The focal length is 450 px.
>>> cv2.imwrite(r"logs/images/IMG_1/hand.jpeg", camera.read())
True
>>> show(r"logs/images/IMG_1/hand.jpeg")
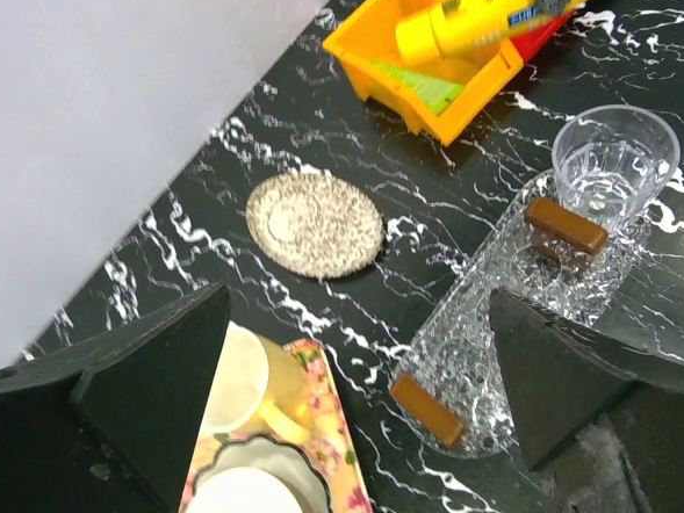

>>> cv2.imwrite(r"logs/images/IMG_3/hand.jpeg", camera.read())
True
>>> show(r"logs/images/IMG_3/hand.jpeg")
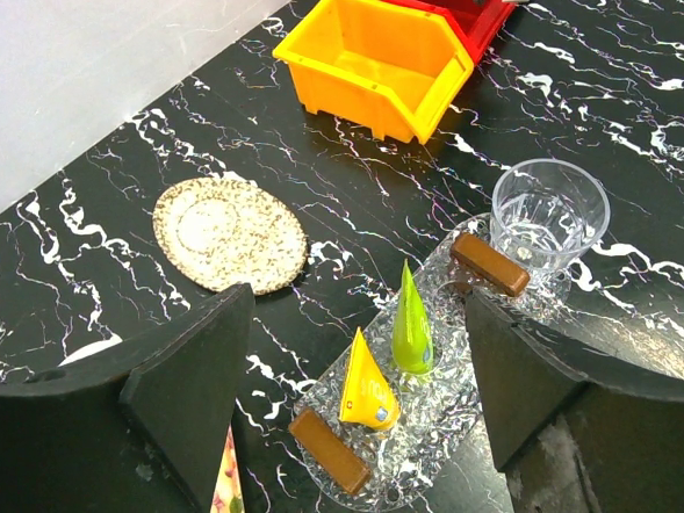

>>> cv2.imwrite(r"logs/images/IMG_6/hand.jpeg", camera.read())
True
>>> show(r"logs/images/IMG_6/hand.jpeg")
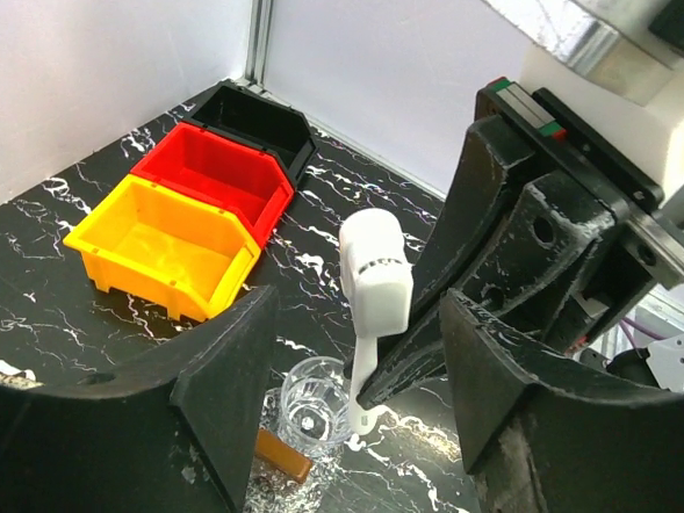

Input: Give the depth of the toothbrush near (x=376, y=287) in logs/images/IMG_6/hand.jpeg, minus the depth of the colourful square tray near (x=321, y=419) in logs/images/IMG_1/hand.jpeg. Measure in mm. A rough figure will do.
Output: -316 mm
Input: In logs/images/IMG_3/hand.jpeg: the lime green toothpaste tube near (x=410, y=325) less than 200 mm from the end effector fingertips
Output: Yes
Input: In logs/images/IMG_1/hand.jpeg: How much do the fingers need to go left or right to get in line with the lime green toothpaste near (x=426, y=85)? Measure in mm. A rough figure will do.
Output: Right 67 mm
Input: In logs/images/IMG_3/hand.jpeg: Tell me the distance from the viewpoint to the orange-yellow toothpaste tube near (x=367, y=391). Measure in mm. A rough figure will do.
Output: 246 mm
